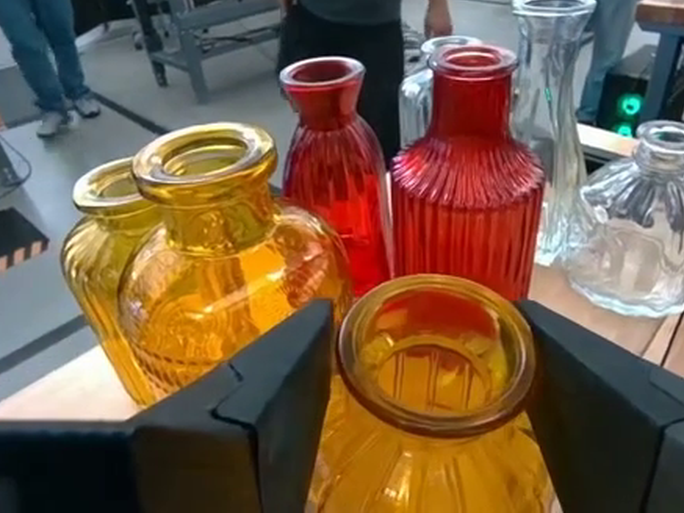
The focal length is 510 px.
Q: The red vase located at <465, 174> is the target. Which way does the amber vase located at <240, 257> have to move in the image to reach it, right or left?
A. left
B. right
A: B. right
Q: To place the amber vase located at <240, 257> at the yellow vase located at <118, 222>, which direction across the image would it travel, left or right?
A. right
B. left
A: B. left
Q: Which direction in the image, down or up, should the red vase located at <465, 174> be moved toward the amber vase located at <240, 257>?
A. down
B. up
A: A. down
